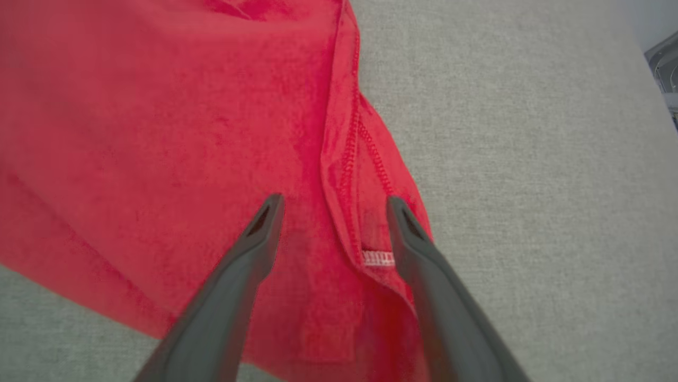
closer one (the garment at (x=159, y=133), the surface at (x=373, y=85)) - The garment at (x=159, y=133)
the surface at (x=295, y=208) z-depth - 12.4 centimeters
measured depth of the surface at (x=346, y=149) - 12.8 centimeters
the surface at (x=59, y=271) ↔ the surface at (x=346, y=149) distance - 14.3 centimeters
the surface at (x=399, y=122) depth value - 15.0 centimeters
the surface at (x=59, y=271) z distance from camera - 11.0 centimeters
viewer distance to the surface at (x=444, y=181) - 14.4 centimeters
